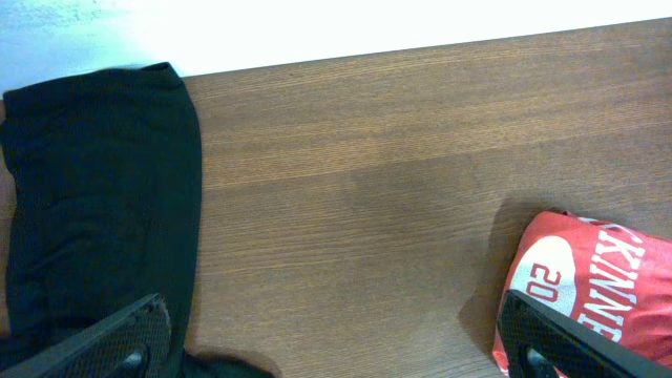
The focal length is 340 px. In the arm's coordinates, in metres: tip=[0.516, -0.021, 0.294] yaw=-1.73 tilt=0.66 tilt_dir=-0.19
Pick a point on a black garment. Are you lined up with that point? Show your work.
Black garment: at (101, 134)
Where the gripper would land if lowered vertically: (328, 272)
Offset right in the image ≈ -0.272 m
Offset up in the image ≈ 0.155 m
Image right, in the arm's axes = (cos(yaw), sin(yaw)) = (cos(-1.73), sin(-1.73)) = (-0.159, -0.987)
Image up, in the arm's axes = (-sin(yaw), cos(yaw)) = (0.987, -0.159)
Move = offset right · image right + offset up · image up = -0.272 · (-0.159, -0.987) + 0.155 · (0.987, -0.159) = (0.196, 0.244) m
New position = tip + move = (0.516, -0.021) + (0.196, 0.244) = (0.712, 0.223) m
Length of the move = √(0.196² + 0.244²) = 0.313 m
Lined up (within 0.02 m)? 0.313 ≥ 0.02, so no
